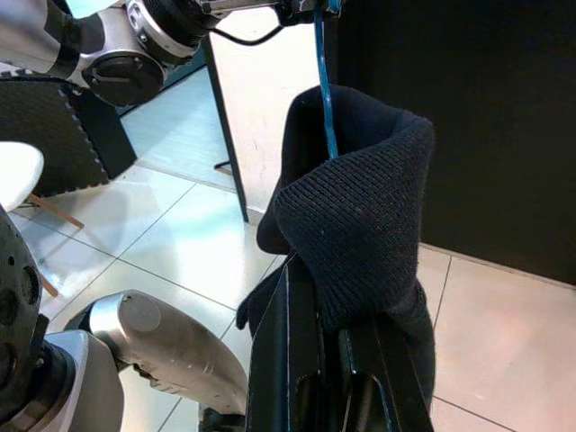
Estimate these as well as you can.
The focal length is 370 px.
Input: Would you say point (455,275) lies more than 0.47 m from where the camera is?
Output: yes
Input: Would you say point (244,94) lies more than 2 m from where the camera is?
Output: no
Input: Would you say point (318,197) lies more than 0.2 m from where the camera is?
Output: no
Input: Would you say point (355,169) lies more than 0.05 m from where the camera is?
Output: yes
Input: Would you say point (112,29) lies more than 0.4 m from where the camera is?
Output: no
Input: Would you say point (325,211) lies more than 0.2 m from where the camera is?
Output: no
